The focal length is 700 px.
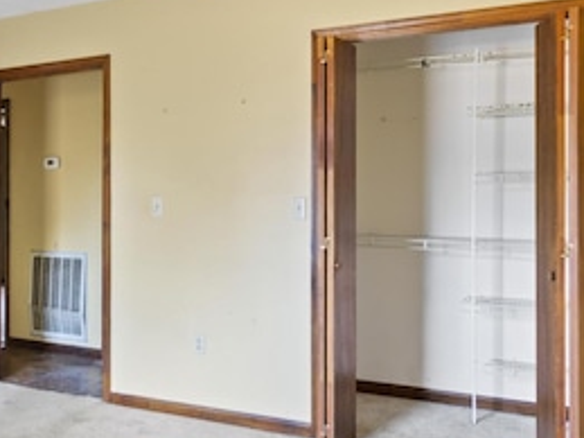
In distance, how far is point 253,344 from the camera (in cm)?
375

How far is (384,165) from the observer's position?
15.3 feet

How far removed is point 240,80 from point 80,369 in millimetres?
2450

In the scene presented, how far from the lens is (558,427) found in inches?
122

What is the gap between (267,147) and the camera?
12.1 feet

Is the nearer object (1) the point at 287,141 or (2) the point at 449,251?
(1) the point at 287,141

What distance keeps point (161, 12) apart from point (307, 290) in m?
1.74

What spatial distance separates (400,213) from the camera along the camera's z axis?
4.64 m

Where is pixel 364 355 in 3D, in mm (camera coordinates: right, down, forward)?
(427, 873, 4702)

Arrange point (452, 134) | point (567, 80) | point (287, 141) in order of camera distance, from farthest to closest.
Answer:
point (452, 134) > point (287, 141) > point (567, 80)

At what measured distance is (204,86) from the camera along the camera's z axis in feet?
12.5

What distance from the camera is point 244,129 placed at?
12.2 feet

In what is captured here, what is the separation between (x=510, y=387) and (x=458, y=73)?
1.87 metres

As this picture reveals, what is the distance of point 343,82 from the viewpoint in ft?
11.6

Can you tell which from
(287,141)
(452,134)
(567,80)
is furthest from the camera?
(452,134)

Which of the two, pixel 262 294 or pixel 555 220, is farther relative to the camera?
pixel 262 294

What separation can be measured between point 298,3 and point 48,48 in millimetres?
1617

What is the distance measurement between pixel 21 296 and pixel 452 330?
3234 mm

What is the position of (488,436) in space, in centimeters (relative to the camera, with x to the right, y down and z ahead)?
(96, 111, 387)

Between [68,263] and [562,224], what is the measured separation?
11.6 feet

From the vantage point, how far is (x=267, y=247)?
3.70 metres

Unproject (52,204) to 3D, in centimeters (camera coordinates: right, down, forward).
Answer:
(-189, -12, 531)
